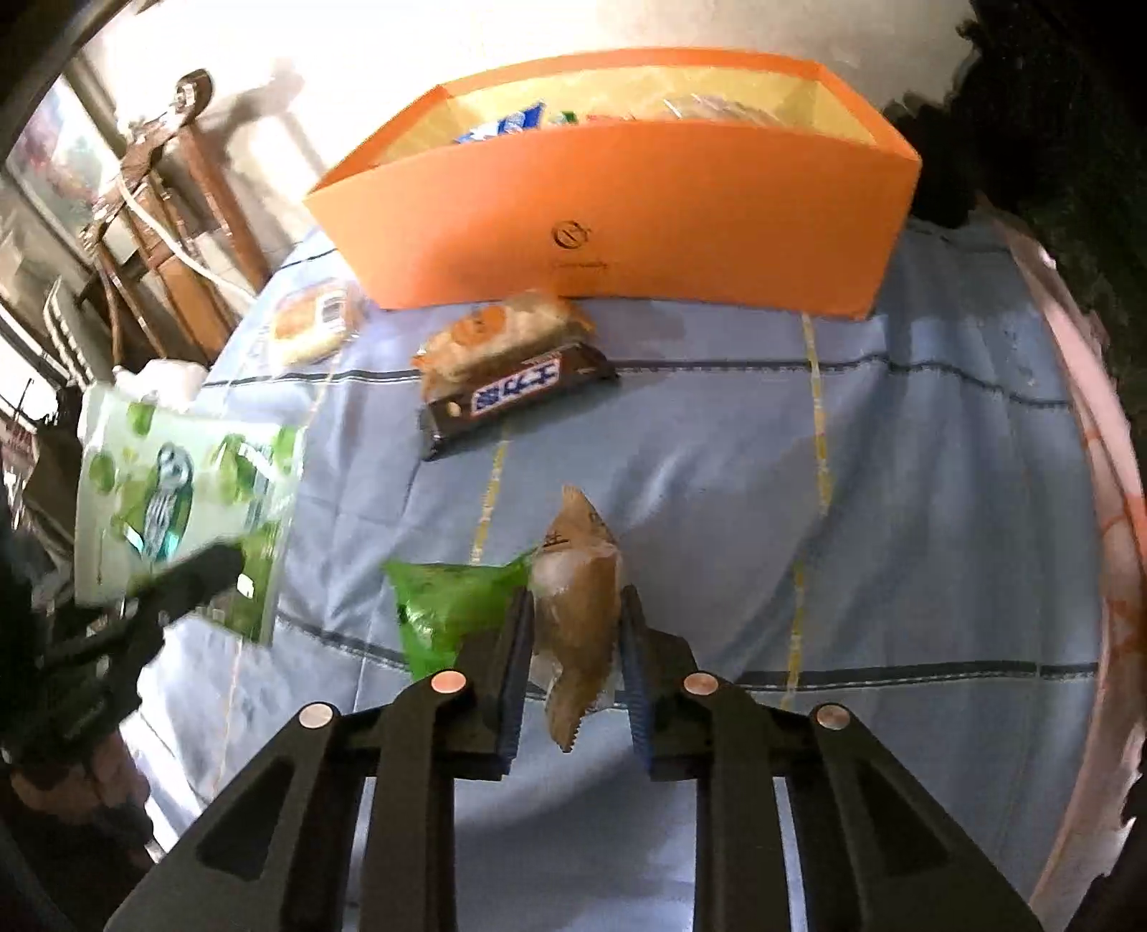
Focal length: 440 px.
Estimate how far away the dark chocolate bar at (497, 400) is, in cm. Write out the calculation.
Actual size ≈ 10.4 cm
Endpoints: (422, 433), (603, 354)
Size in the image = √((603 - 422)² + (433 - 354)²) = 197 px
Depth = focal length × actual size / size in the image = 440 × 10.4 / 197 = 23.2 cm
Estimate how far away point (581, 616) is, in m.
0.115
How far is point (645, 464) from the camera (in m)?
0.203
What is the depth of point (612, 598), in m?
0.117
